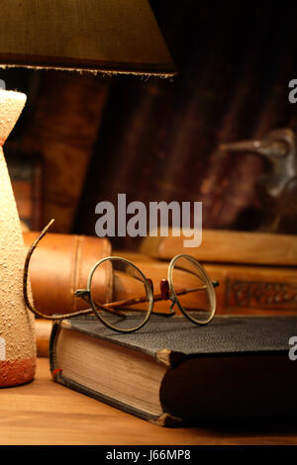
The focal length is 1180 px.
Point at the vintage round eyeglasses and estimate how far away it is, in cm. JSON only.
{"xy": [140, 292], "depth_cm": 73.3}
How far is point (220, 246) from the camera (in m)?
0.819
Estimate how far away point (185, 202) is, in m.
1.019
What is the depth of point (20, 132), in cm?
98.8
